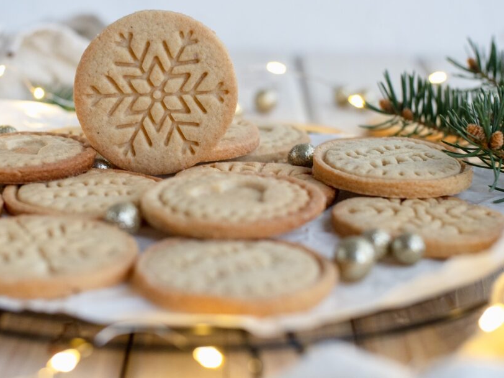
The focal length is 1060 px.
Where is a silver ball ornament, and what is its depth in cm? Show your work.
Position in the image: (354, 257)
Edges: (350, 280), (359, 237)
Size in the image = √((359 − 350)² + (280 − 237)²) = 44 px
Actual size ≈ 1.6 cm
Depth = focal length × actual size ÷ size in the image = 1060 × 1.6 ÷ 44 = 38.5 cm
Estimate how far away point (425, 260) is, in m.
0.39
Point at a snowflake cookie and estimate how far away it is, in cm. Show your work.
Position in the image: (155, 92)
Edges: (113, 163), (198, 22)
Size in the image = √((198 − 113)² + (163 − 22)²) = 165 px
Actual size ≈ 7.1 cm
Depth = focal length × actual size ÷ size in the image = 1060 × 7.1 ÷ 165 = 45.6 cm
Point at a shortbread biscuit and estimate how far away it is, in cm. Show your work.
Position in the image: (234, 276)
Edges: (135, 274), (337, 280)
Size in the image = √((337 − 135)² + (280 − 274)²) = 202 px
Actual size ≈ 6.8 cm
Depth = focal length × actual size ÷ size in the image = 1060 × 6.8 ÷ 202 = 35.7 cm
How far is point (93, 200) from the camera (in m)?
0.42
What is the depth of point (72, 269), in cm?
36.1
